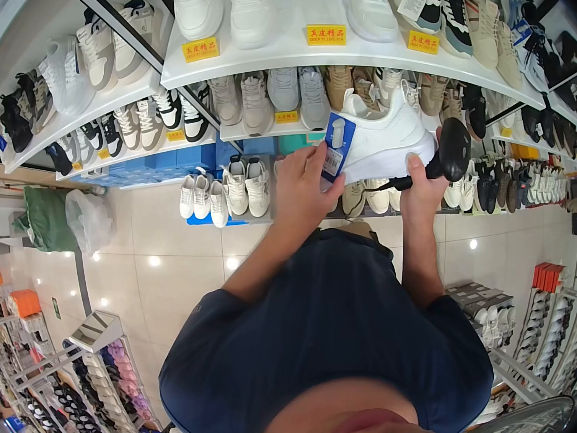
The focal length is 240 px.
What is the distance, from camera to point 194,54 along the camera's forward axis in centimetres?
35.7

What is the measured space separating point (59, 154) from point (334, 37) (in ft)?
4.128

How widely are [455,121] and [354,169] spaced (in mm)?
186

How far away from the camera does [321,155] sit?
1.114 ft

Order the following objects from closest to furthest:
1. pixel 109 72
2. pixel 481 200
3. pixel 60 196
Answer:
1. pixel 109 72
2. pixel 481 200
3. pixel 60 196

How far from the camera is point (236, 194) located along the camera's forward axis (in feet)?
3.323

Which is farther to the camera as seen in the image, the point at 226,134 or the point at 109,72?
the point at 226,134

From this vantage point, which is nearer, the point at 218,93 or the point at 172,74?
the point at 172,74

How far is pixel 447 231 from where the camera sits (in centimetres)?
153.7

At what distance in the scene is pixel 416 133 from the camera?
0.278 meters

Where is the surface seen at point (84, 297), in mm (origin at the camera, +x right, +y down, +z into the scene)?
(-2116, 852, 1651)

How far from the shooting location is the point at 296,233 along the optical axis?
1.148 ft

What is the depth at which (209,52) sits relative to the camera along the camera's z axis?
0.358m

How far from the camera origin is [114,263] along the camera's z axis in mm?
1606

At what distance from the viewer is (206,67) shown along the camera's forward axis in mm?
376

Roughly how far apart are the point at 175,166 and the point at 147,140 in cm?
44.0

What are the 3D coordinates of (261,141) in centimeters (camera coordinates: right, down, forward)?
(-13.3, -37.1, 112.2)

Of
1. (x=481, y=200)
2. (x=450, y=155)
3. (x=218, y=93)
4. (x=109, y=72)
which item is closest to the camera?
(x=450, y=155)

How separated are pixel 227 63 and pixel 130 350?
7.999 ft

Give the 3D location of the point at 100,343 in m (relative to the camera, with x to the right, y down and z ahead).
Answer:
(-1.699, 1.168, 1.397)

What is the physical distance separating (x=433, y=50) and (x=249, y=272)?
59.9cm

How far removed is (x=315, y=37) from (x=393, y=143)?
0.829 ft

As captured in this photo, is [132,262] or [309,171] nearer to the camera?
[309,171]
